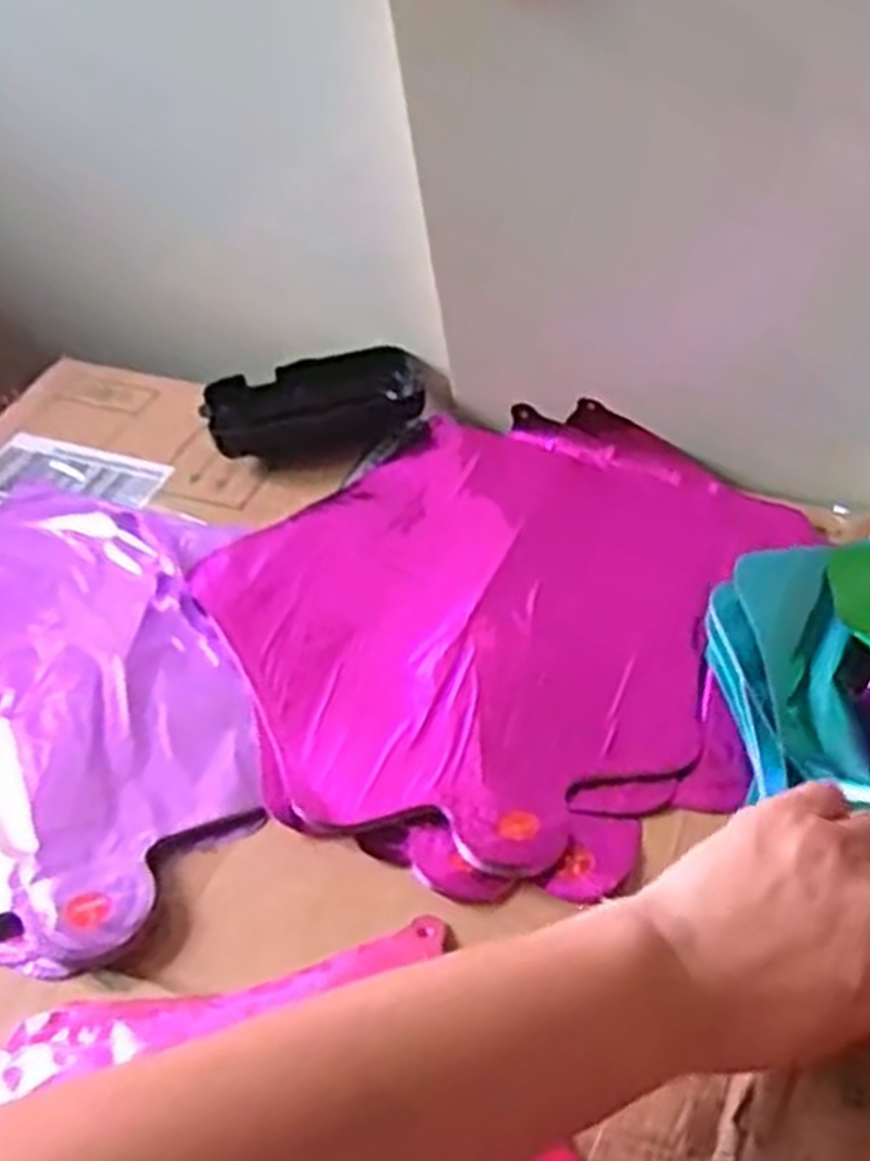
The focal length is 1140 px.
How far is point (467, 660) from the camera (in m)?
0.502
